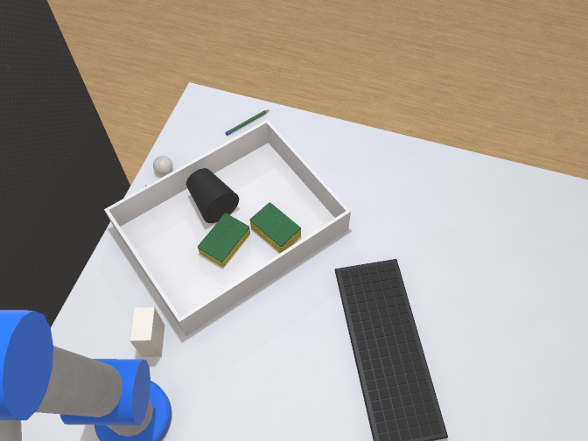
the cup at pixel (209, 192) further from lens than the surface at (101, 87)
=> Nope.
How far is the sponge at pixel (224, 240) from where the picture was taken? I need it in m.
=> About 1.23 m.
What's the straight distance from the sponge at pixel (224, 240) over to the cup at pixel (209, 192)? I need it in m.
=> My estimate is 0.10 m.
